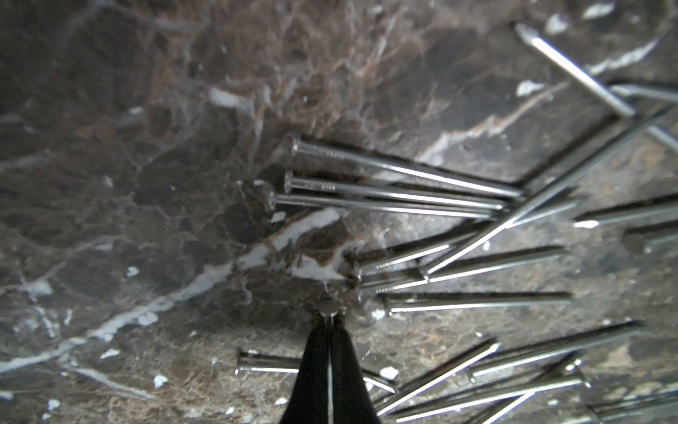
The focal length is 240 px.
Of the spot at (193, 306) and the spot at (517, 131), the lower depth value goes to the spot at (517, 131).
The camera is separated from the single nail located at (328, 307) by 0.090 m.
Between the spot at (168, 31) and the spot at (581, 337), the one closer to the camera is the spot at (168, 31).
